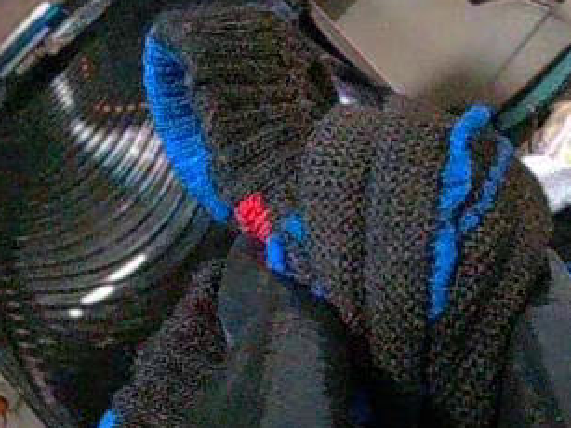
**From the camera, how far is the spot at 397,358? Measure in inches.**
2.8 inches

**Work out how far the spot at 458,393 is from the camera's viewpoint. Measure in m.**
0.071 meters

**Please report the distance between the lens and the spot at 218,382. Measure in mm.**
70 millimeters

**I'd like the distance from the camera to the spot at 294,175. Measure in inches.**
3.4 inches

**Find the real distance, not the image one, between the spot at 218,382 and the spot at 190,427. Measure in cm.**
0.5 centimeters

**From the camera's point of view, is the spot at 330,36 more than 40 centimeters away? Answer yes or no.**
Yes

